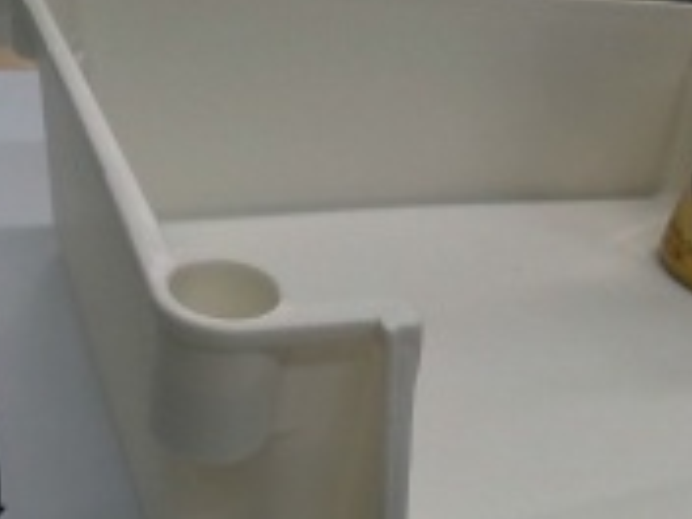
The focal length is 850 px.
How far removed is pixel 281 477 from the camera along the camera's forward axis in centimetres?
13.7

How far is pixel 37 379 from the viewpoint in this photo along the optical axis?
0.733ft

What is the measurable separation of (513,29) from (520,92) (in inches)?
0.97

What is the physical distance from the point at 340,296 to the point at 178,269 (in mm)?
161

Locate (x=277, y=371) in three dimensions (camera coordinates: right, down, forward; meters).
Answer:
(-0.010, 0.016, 0.119)

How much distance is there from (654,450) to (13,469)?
16.8 centimetres

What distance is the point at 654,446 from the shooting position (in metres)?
0.24

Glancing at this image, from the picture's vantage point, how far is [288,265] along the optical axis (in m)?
0.29

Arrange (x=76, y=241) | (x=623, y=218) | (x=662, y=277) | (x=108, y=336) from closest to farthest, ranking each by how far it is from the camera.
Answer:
(x=108, y=336) < (x=76, y=241) < (x=662, y=277) < (x=623, y=218)

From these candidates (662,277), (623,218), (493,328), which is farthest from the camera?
(623,218)

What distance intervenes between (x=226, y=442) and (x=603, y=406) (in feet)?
0.52

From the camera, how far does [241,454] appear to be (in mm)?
124

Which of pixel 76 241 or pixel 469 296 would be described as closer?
pixel 76 241

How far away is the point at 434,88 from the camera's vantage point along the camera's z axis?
330 millimetres

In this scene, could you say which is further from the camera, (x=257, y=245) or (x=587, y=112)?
(x=587, y=112)

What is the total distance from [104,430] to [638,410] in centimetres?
15.2

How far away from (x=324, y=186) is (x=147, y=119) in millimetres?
74

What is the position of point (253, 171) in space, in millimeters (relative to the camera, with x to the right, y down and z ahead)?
(-34, -32, 312)

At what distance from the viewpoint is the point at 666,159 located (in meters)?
0.39

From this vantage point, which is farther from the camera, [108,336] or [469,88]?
[469,88]

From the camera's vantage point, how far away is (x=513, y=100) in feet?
1.13

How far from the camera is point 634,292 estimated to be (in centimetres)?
30.9

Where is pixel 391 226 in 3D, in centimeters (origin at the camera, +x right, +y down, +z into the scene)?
(1.7, -1.2, 32.9)
